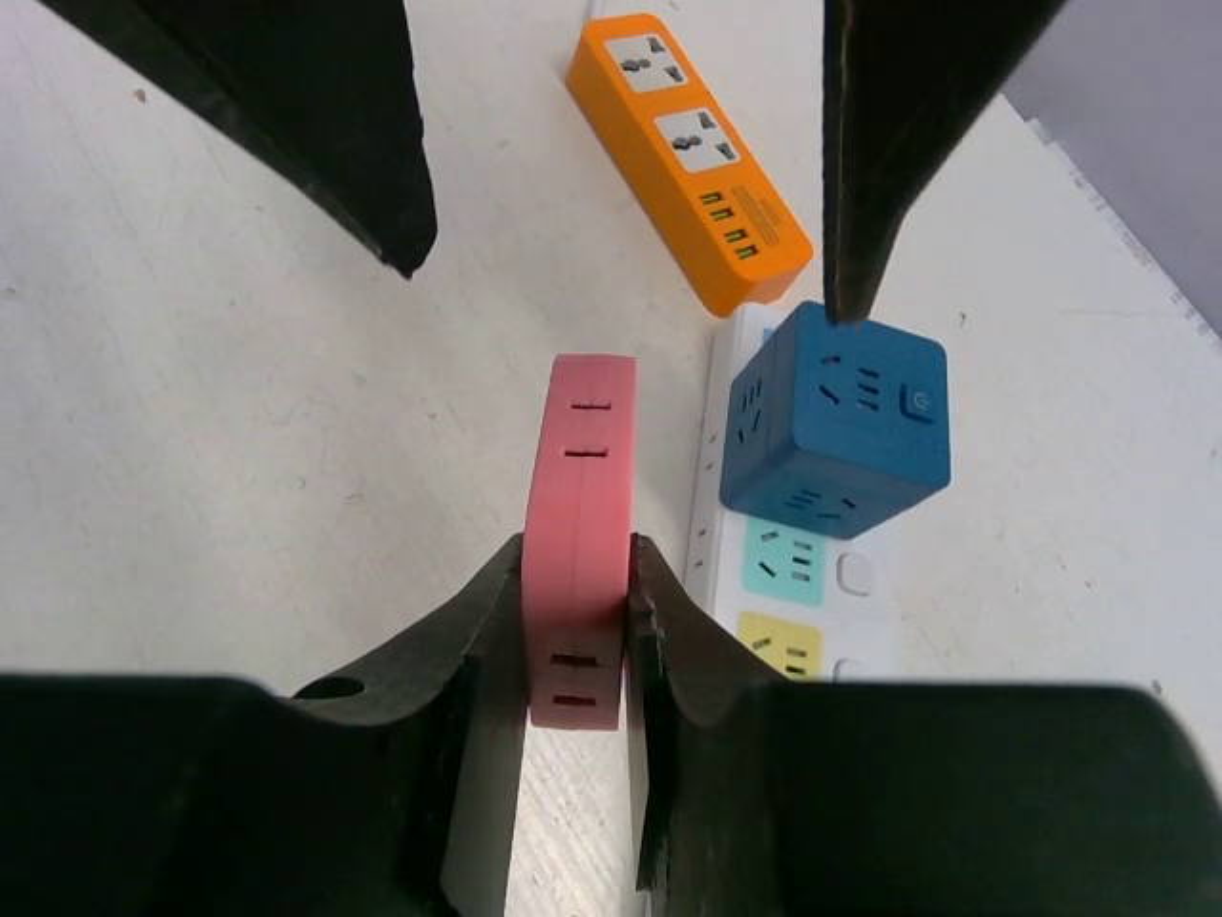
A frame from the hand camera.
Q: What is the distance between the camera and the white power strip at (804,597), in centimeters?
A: 28 cm.
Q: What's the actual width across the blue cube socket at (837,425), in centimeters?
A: 8 cm.
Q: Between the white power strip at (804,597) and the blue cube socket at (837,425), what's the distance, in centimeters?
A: 7 cm.
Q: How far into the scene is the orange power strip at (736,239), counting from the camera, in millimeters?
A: 342 mm.
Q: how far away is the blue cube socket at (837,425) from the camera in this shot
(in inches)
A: 10 in.
